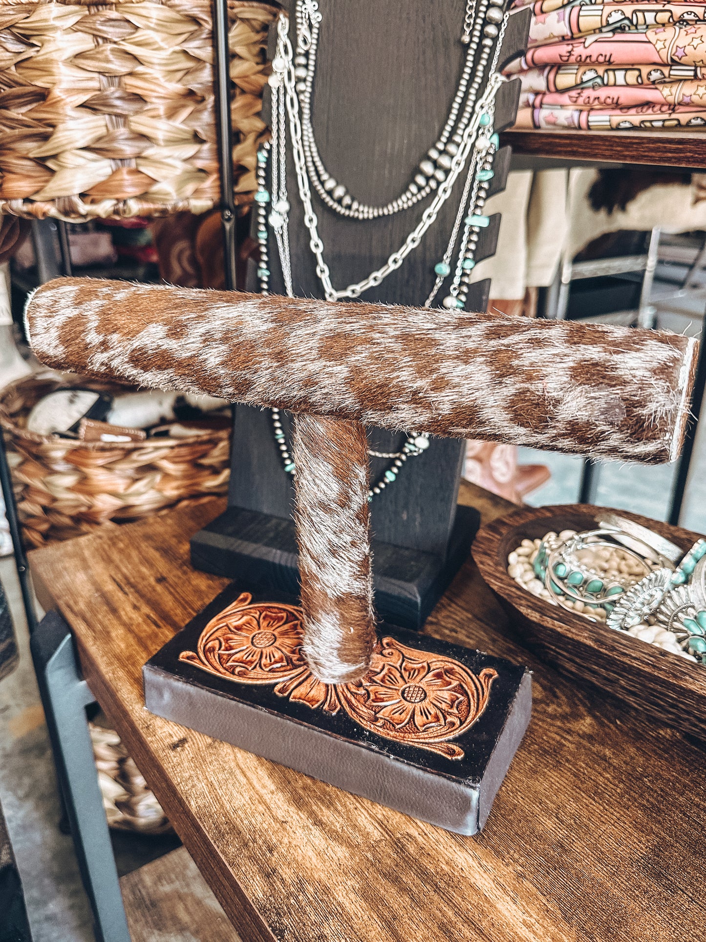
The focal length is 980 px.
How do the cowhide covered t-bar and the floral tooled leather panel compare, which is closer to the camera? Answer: the cowhide covered t-bar
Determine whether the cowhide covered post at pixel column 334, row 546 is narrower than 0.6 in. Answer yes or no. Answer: no
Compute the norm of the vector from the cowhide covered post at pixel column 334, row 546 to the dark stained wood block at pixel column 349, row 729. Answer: 3.4 in
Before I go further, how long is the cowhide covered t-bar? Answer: 10.8 in
